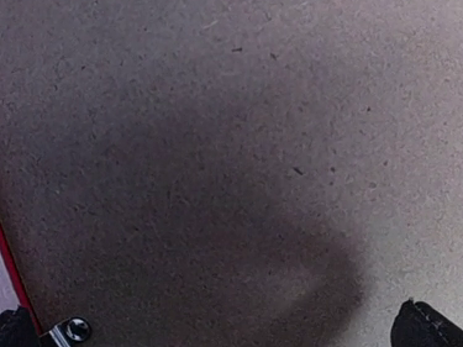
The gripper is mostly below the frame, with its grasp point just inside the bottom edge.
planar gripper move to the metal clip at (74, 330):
left 3.8 centimetres, down 1.1 centimetres
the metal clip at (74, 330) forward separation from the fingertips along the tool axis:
0.8 centimetres
